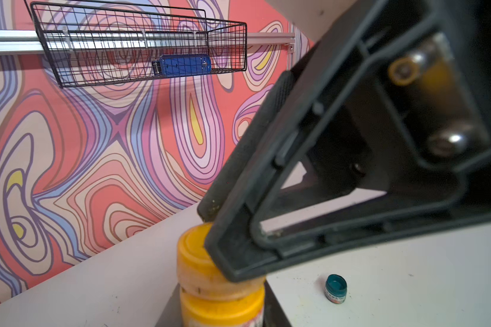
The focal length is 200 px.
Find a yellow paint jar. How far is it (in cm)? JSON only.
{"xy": [221, 305], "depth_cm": 6.5}
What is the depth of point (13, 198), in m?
0.412
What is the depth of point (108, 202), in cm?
52.6
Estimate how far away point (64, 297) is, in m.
0.420
